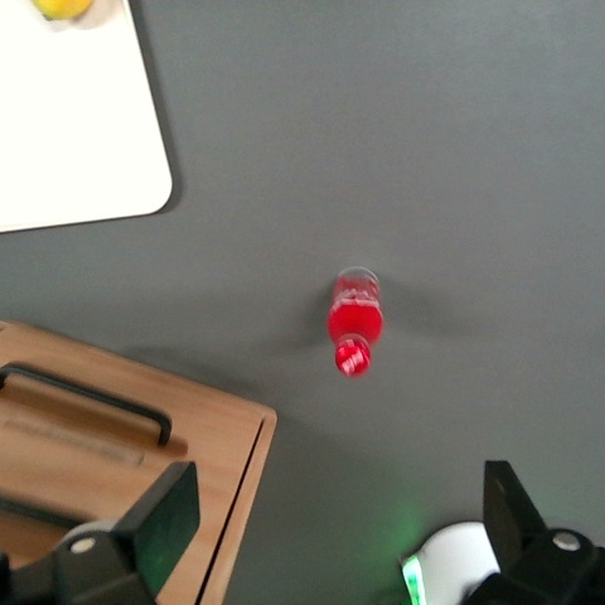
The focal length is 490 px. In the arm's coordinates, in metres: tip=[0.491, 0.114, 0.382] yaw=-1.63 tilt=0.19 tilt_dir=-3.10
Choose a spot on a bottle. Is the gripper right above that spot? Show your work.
Bottle: at (356, 322)
Where the gripper would land: (350, 239)
Error right in the picture ≈ 0.005 m
Error up in the picture ≈ -0.054 m
Picture right, in the arm's axes = (cos(yaw), sin(yaw)) = (cos(-1.63), sin(-1.63)) = (-0.059, -0.998)
Picture up, in the arm's axes = (-sin(yaw), cos(yaw)) = (0.998, -0.059)
Move = error right · picture right + error up · picture up = 0.005 · (-0.059, -0.998) + (-0.054) · (0.998, -0.059) = (-0.054, -0.002) m
Goal = tip + move = (0.491, 0.114) + (-0.054, -0.002) = (0.437, 0.112) m
Distance to move = √((-0.054)² + (-0.002)²) = 0.054 m
Lined up (within 0.02 m)? 0.054 ≥ 0.02, so no
